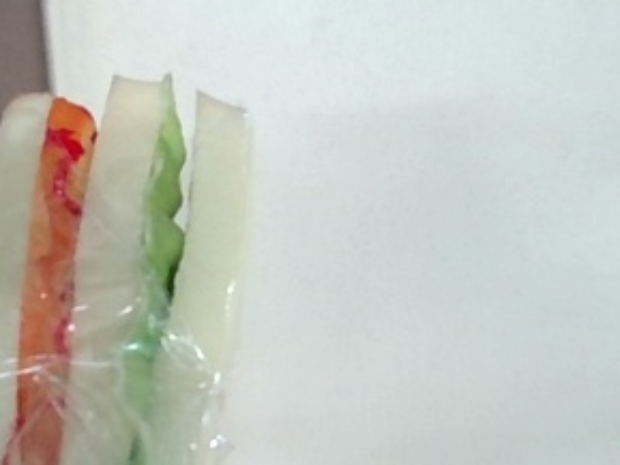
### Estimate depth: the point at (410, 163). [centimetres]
approx. 31.7 cm

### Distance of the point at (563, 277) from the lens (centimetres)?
approx. 33.7 cm

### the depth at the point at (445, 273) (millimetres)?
approx. 328 mm

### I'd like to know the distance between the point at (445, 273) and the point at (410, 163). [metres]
approx. 0.045 m

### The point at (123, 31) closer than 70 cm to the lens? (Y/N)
Y

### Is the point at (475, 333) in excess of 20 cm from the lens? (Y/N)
Y

